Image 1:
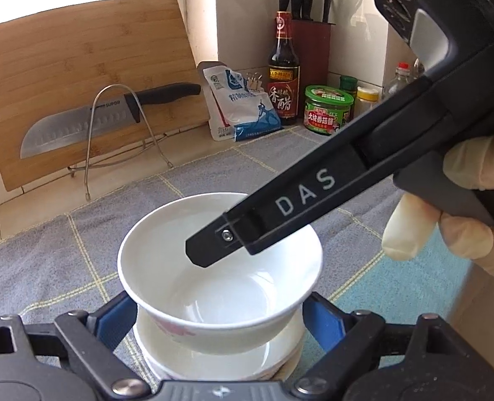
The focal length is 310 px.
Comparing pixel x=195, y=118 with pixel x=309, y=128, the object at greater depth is pixel x=309, y=128.
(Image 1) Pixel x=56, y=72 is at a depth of 36.6 cm.
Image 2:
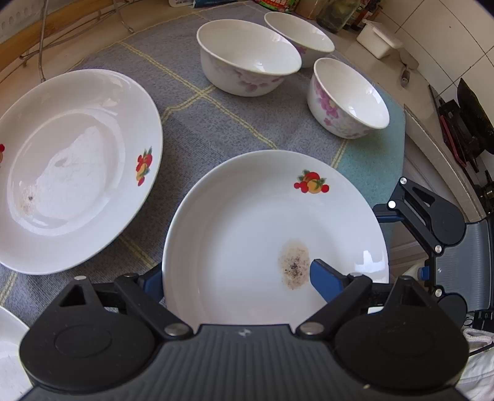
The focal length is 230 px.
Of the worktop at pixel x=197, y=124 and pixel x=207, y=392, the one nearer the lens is pixel x=207, y=392.
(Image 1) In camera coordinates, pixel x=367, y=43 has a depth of 59.9 cm.
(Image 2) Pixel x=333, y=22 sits 39.5 cm from the camera.
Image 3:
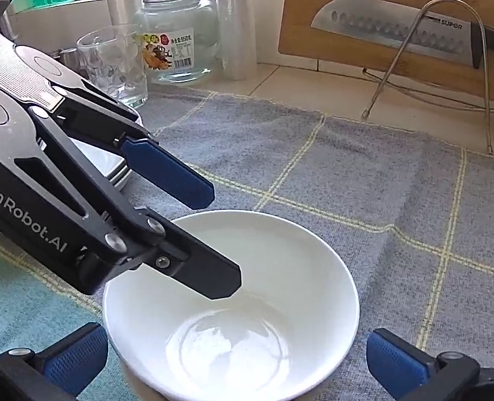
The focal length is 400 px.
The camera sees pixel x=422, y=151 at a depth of 37.0 cm.
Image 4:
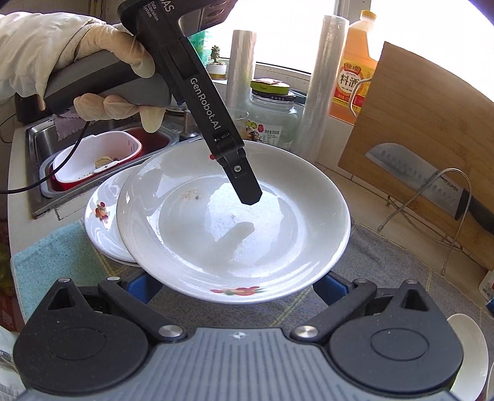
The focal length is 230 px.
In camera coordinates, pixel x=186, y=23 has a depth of 13.3 cm.
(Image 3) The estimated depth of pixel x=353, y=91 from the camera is 49.1 cm.
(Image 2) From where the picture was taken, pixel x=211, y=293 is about 14.5 cm away.
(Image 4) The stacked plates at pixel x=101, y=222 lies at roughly 23.9 cm from the camera.
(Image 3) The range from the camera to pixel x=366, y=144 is 38.8 cm.
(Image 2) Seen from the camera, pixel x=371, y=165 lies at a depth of 26.6 cm.
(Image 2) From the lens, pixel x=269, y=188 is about 18.1 cm away.
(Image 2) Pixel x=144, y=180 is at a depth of 14.5 cm.
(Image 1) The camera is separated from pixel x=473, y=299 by 28.0 cm.
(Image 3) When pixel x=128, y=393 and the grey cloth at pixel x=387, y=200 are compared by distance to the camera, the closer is pixel x=128, y=393.
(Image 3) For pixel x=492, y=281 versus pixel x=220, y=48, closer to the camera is pixel x=492, y=281.
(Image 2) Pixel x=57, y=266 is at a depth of 10.3 cm.
